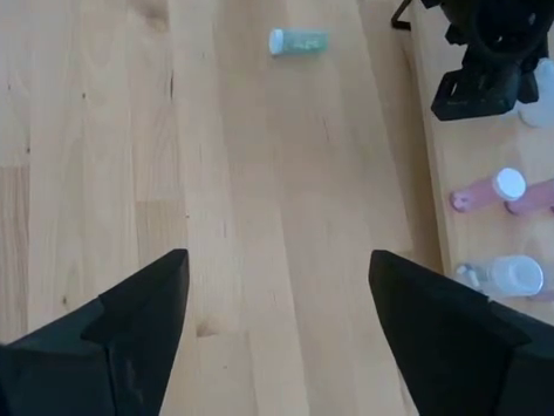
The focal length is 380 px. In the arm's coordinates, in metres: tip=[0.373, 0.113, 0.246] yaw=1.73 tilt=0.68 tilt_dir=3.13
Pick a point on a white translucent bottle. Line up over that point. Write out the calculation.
White translucent bottle: at (507, 275)
Going straight down, the gripper lands at: (219, 305)
Offset right in the image ≈ 0.221 m
Offset up in the image ≈ 0.021 m
Image right, in the arm's axes = (cos(yaw), sin(yaw)) = (cos(1.73), sin(1.73)) = (-0.159, 0.987)
Image up, in the arm's axes = (-sin(yaw), cos(yaw)) = (-0.987, -0.159)
Move = offset right × image right + offset up × image up = 0.221 × (-0.159, 0.987) + 0.021 × (-0.987, -0.159) = (-0.056, 0.215) m
Target = tip + move = (0.373, 0.113) + (-0.056, 0.215) = (0.317, 0.328) m
Length of the move = √((-0.056)² + 0.215²) = 0.222 m
Lined up before the move (within 0.02 m)? 0.222 ≥ 0.02, so no
